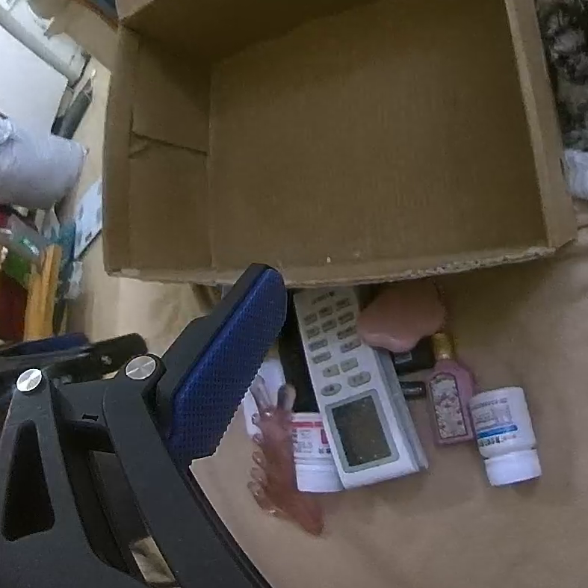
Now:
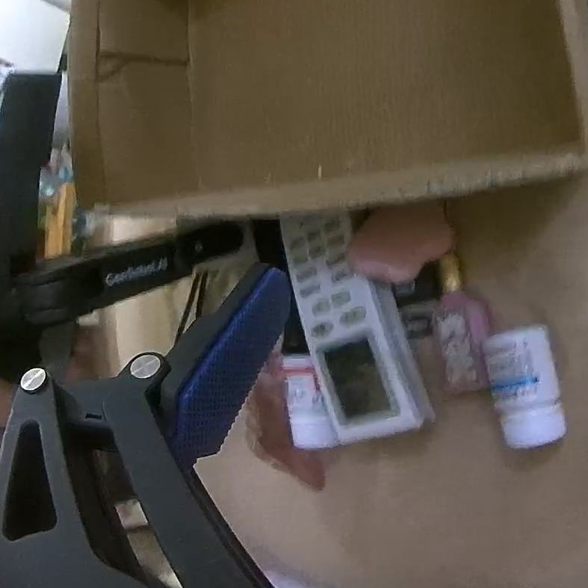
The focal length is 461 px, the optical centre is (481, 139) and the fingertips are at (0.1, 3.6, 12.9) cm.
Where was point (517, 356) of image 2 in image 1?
[498, 409]
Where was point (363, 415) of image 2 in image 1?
[365, 463]
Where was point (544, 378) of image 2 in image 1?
[522, 427]
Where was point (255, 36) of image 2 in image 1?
[272, 136]
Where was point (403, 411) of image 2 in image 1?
[401, 457]
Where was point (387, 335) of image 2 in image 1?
[388, 392]
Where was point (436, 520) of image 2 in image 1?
[428, 556]
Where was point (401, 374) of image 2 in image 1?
[400, 425]
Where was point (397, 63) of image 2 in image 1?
[397, 170]
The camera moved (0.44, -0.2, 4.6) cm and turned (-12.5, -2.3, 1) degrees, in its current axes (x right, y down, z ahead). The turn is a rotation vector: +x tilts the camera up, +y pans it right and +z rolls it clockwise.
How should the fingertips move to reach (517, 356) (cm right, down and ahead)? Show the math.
Match in image 1: (498, 409)
Lens distortion: too large to triangulate
Estimated depth: about 16.1 cm
Right of the camera: about 1.4 cm
Down from the camera: about 8.2 cm
Offset = (right, down, depth) - fingertips = (1.4, 8.2, 16.1) - (0.1, 3.6, 12.9) = (1.3, 4.6, 3.2) cm
Would the fingertips close on that exact spot? no
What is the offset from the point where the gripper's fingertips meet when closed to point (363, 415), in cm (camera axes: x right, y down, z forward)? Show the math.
Match in image 1: (365, 463)
Lens distortion: too large to triangulate
Estimated depth: about 17.0 cm
Right of the camera: about -5.1 cm
Down from the camera: about 12.0 cm
Offset = (right, down, depth) - fingertips = (-5.1, 12.0, 17.0) - (0.1, 3.6, 12.9) = (-5.2, 8.4, 4.1) cm
Would the fingertips close on that exact spot? no
